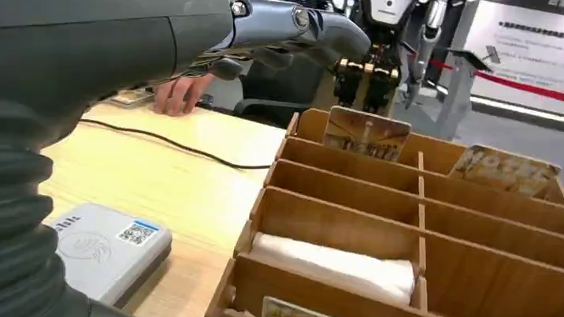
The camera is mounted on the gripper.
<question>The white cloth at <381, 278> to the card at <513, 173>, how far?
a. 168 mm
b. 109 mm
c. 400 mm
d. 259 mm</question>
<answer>b.</answer>
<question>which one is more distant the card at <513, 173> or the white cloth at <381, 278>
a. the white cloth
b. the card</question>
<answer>b.</answer>
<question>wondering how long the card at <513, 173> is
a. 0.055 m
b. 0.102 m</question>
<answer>a.</answer>
